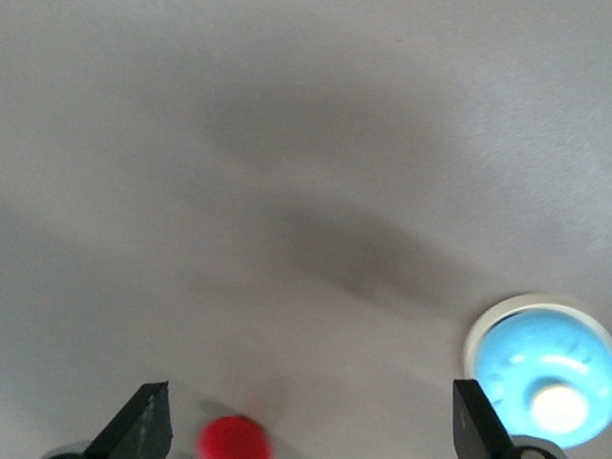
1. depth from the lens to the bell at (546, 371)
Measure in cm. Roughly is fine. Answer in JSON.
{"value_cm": 18}
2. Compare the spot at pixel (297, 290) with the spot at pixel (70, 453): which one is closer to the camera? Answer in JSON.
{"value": "spot at pixel (70, 453)"}
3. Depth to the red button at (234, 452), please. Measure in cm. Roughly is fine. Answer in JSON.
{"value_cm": 24}
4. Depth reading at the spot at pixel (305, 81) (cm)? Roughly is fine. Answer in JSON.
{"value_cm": 22}
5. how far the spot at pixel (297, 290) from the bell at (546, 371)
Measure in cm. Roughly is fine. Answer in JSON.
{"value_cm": 12}
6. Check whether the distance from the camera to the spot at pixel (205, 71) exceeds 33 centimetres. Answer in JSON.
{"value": false}
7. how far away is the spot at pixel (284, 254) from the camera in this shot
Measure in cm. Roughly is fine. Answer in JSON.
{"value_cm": 24}
